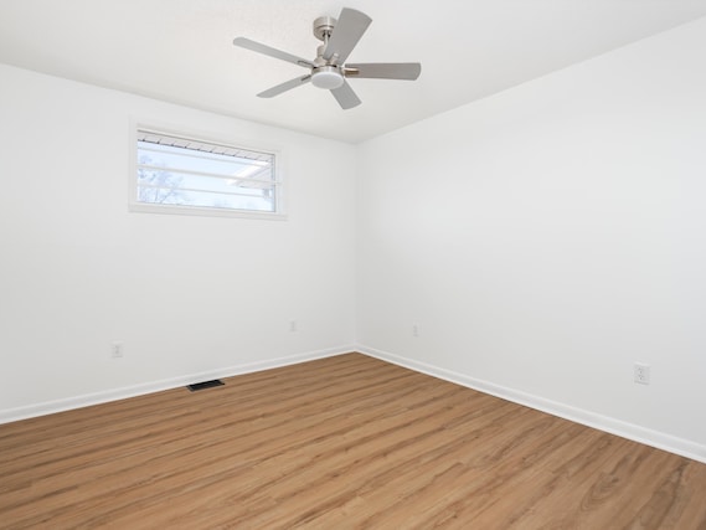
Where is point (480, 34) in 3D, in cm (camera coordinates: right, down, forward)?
(77, -139, 229)

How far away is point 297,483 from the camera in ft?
6.36

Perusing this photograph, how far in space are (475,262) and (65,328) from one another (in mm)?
3333

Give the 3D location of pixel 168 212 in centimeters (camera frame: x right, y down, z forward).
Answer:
(-162, -46, 335)

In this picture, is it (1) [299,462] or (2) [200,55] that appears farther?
(2) [200,55]

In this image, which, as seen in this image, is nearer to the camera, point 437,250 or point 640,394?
point 640,394

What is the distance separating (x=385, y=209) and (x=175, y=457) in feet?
9.96

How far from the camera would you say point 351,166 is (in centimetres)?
466

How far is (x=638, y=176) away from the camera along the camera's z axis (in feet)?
7.85

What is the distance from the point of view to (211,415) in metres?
2.79

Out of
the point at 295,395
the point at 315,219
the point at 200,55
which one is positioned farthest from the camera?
the point at 315,219

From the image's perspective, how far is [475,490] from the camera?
1.88 metres

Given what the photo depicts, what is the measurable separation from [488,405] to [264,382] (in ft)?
6.35

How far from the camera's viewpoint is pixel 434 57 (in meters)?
2.56

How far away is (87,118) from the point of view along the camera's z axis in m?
2.97

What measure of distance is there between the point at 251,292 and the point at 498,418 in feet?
8.18

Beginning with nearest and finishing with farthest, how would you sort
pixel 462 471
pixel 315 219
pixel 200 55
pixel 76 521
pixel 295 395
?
pixel 76 521 → pixel 462 471 → pixel 200 55 → pixel 295 395 → pixel 315 219

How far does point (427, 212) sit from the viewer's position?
12.4 feet

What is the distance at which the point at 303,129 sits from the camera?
4.09 meters

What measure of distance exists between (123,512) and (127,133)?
275 centimetres

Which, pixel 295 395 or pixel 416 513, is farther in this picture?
pixel 295 395

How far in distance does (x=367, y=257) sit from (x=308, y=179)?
3.70 ft

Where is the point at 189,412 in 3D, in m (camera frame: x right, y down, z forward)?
(-1.22, 1.10, 2.84)
